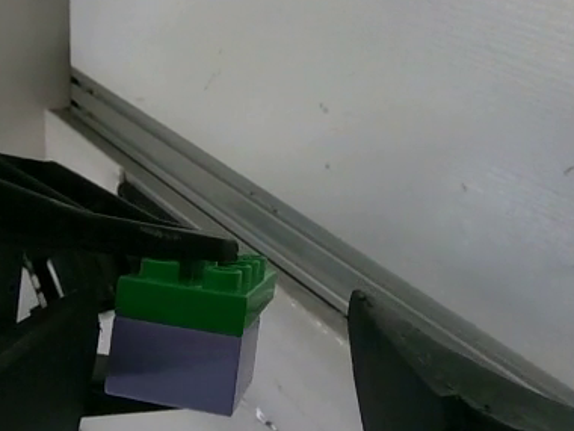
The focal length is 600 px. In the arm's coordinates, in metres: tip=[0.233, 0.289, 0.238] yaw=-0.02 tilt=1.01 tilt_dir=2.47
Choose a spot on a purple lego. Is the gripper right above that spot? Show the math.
Purple lego: at (162, 363)
Going straight down, the gripper lands at: (221, 303)
Offset right in the picture ≈ 0.001 m
Offset up in the picture ≈ -0.010 m
Picture right, in the arm's axes = (cos(yaw), sin(yaw)) = (cos(-0.02), sin(-0.02)) = (1.000, -0.020)
Picture up, in the arm's axes = (-sin(yaw), cos(yaw)) = (0.020, 1.000)
Move = offset right × picture right + offset up × picture up = 0.001 × (1.000, -0.020) + (-0.010) × (0.020, 1.000) = (0.001, -0.010) m
Goal = tip + move = (0.233, 0.289) + (0.001, -0.010) = (0.234, 0.279) m
Length of the move = √(0.001² + (-0.010)²) = 0.010 m
Lined up (within 0.02 m)? 0.010 < 0.02, so yes
